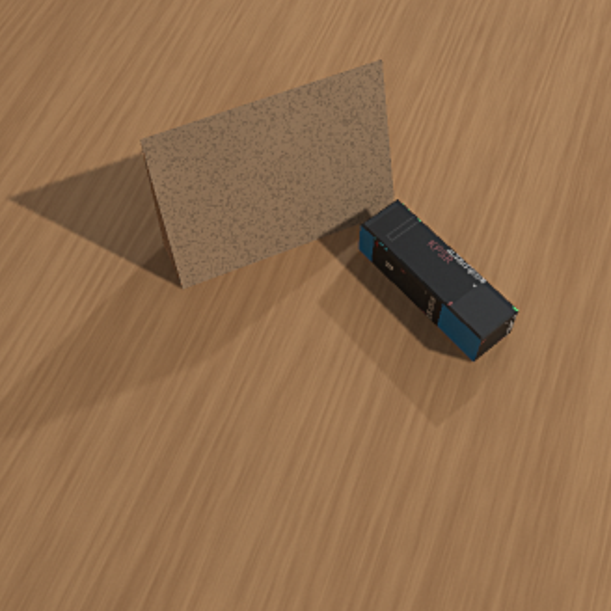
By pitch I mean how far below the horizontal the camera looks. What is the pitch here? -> 60 deg
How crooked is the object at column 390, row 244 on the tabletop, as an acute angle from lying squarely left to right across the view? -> 50 deg
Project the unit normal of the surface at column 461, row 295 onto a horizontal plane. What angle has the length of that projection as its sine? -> 0 deg
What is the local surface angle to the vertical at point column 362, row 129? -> 19 deg
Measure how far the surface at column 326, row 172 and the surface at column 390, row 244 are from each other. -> 35 mm
